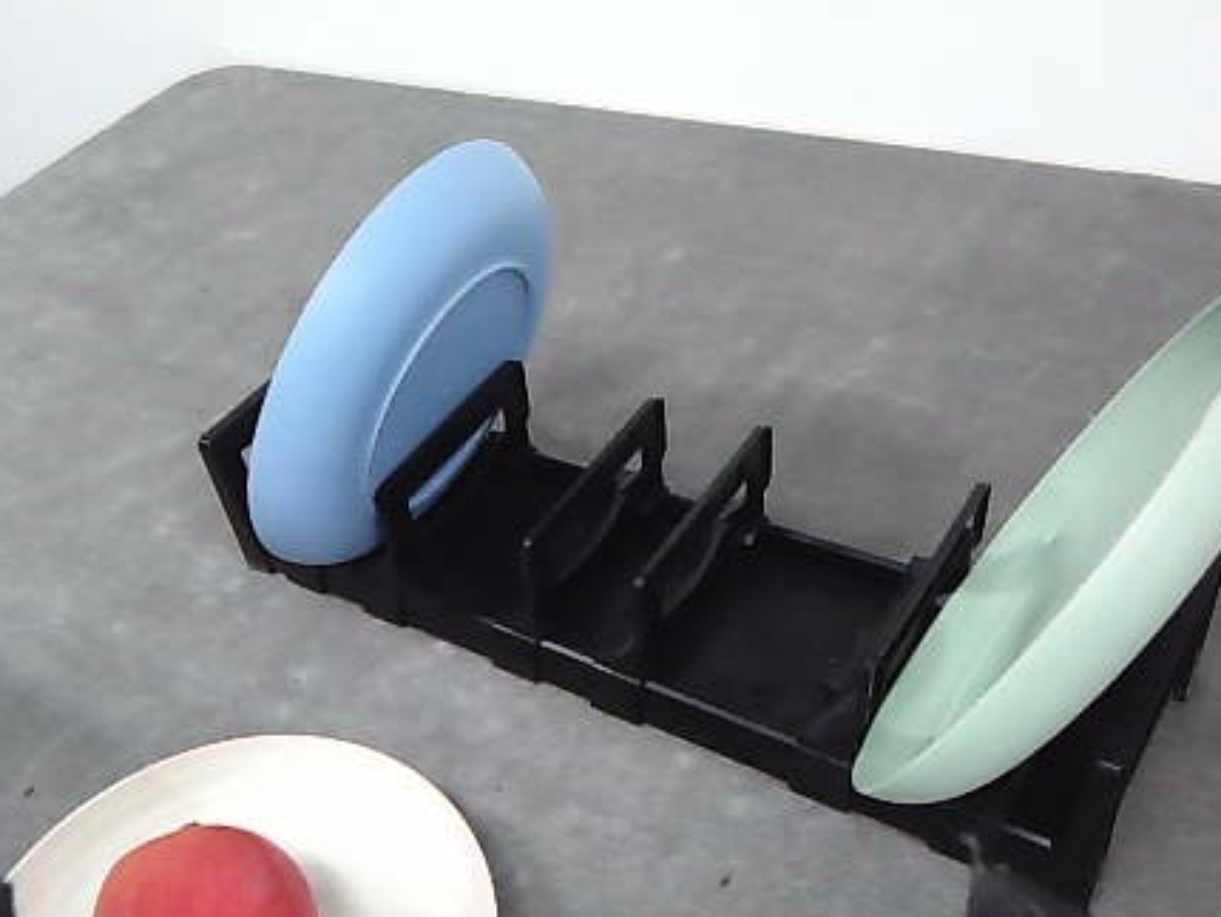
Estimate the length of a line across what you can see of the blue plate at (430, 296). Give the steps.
Real size ≈ 18.5 cm
Edges: (256, 529), (531, 174)
Apparent size = √((531 - 256)² + (529 - 174)²) = 449 px
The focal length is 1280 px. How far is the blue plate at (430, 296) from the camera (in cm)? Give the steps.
Distance from the camera = focal length × real size / apparent size = 1280 × 18.5 / 449 = 52.7 cm
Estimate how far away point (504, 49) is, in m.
0.935
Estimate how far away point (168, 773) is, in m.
0.524
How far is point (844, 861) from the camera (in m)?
0.466
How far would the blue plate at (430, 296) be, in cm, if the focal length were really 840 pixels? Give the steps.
Distance from the camera = focal length × real size / apparent size = 840 × 18.5 / 449 = 34.6 cm
